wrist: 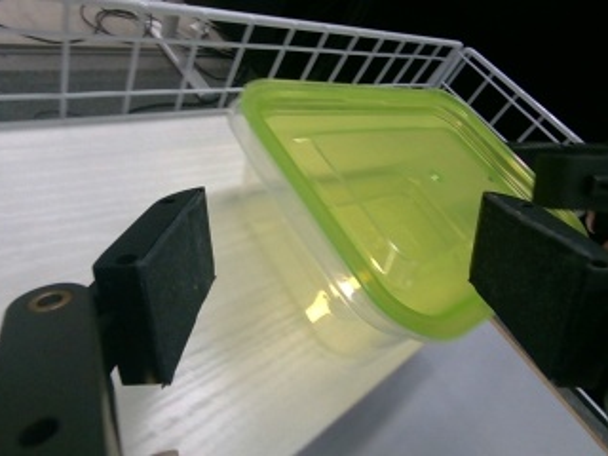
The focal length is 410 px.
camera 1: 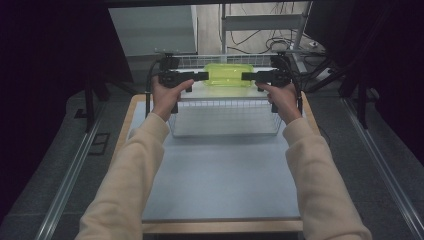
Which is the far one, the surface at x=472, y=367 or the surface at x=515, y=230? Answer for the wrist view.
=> the surface at x=472, y=367
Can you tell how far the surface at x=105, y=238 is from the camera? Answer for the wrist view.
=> 13.7in
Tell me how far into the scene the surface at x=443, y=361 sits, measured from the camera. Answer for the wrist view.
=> 17.3in
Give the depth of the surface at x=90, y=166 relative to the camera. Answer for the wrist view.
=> 15.2in
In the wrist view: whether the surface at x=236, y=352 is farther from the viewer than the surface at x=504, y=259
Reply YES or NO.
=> YES
